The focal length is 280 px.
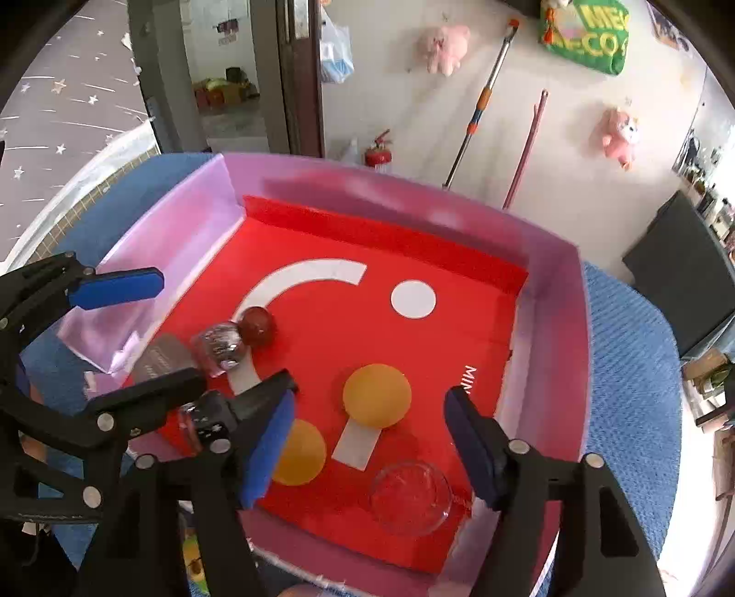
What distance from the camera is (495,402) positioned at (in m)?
0.16

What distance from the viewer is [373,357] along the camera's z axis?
0.18m

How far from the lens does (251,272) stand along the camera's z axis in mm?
217

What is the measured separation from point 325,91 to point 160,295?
4.451 feet

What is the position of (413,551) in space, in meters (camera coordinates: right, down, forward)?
(0.025, 0.129, 0.115)

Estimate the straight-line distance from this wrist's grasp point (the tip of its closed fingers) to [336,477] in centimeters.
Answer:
5.8

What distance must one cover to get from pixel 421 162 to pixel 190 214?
1223 mm

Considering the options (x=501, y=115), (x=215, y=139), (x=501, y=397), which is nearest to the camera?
(x=501, y=397)

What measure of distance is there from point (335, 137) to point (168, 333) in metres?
1.41

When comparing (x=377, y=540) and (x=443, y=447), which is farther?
(x=443, y=447)

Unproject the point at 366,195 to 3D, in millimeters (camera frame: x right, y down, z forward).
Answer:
(-1, -91, 196)

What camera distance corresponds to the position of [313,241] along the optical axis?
0.23 metres

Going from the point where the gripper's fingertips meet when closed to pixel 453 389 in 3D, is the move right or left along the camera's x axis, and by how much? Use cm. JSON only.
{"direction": "right", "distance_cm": 3.4}

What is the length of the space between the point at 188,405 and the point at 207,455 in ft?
0.30

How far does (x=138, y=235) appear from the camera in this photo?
0.533 feet

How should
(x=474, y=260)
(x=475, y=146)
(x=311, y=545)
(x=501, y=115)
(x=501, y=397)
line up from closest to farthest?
(x=311, y=545) → (x=501, y=397) → (x=474, y=260) → (x=501, y=115) → (x=475, y=146)

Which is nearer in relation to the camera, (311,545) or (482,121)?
(311,545)

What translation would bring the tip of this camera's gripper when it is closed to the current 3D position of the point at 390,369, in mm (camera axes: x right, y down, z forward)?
(12, -8, 29)

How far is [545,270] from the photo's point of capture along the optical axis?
6.81 inches

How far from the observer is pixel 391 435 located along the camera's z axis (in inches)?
6.07

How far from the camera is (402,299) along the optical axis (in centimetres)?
20.2

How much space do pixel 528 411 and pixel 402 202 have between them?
6.45 inches

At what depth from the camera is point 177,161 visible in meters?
0.36

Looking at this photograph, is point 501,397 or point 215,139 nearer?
point 501,397

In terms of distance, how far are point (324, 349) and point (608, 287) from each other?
300 mm

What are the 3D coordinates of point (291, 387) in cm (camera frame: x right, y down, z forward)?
(-4.4, 4.0, 15.6)

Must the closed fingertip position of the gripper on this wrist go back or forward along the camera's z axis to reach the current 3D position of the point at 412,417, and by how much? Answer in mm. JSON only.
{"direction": "forward", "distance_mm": 31}
